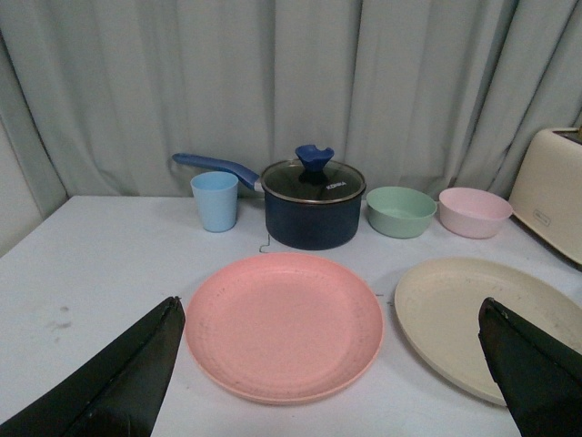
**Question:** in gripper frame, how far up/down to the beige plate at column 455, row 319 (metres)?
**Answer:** Go 0.251 m down.

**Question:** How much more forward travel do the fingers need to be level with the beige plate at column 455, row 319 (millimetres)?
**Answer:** Roughly 246 mm ahead of the tips.

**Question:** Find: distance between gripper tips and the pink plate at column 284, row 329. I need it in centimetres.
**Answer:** Roughly 34.6 cm.

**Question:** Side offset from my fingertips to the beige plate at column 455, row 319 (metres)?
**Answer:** It comes to 0.192 m right.

